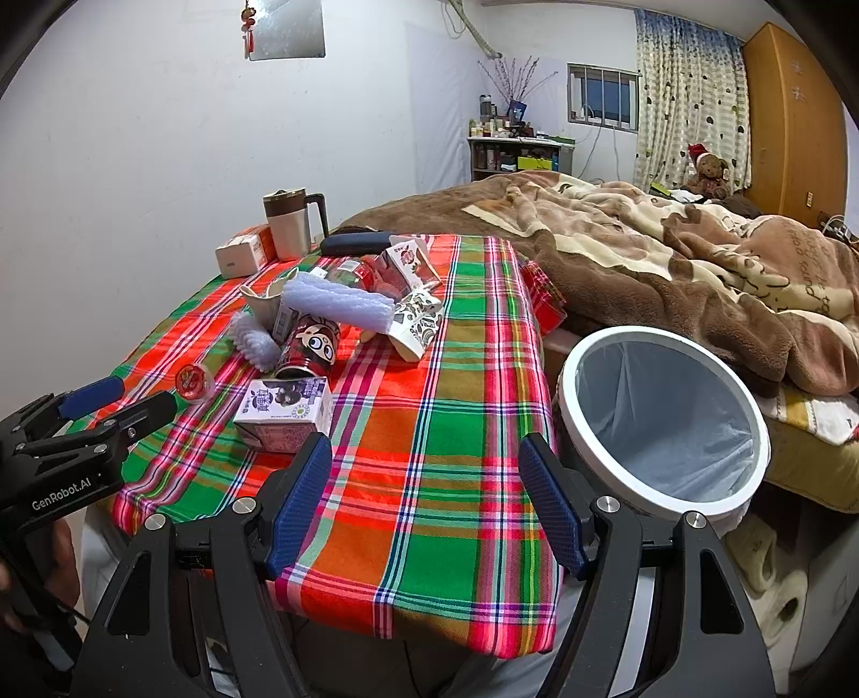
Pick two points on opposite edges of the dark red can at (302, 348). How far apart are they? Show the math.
Physical size ≈ 4.7 cm
Edges: (285, 342), (334, 360)
Size in pixels = √((334 − 285)² + (360 − 342)²) = 52 px
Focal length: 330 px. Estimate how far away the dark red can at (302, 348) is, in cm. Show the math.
Depth = focal length × physical size ÷ size in pixels = 330 × 4.7 ÷ 52 = 29.8 cm
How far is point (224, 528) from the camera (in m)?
0.065
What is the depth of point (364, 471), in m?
0.226
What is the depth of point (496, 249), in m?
0.534
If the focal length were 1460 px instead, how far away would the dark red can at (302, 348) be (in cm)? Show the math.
Depth = focal length × physical size ÷ size in pixels = 1460 × 4.7 ÷ 52 = 132.0 cm
